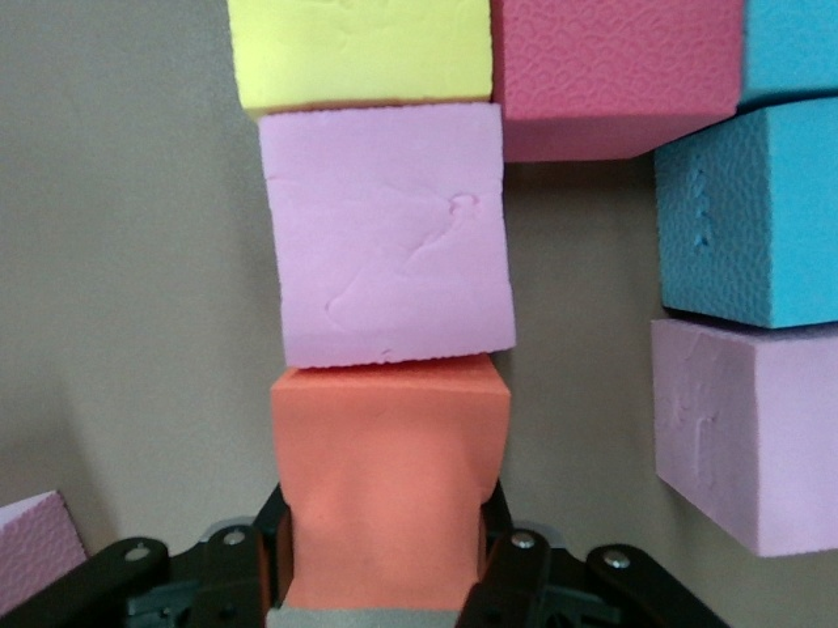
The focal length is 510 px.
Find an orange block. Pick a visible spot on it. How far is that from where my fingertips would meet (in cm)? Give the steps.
Where the fingertips would meet: at (391, 511), depth ≈ 16.4 cm
Orange block: at (389, 486), depth ≈ 13.1 cm
Forward = object depth - fingertip depth = 13.1 - 16.4 = -3.3 cm
Right of the fingertips ≈ 0.2 cm
Down from the fingertips ≈ -1.9 cm
Straight-line distance = sqrt(forward^2 + right^2 + down^2) = sqrt((-3.3)^2 + 0.2^2 + (-1.9)^2) = 3.8 cm
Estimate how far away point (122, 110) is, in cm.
17.5
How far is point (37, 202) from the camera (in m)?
0.178
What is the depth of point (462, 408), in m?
0.128
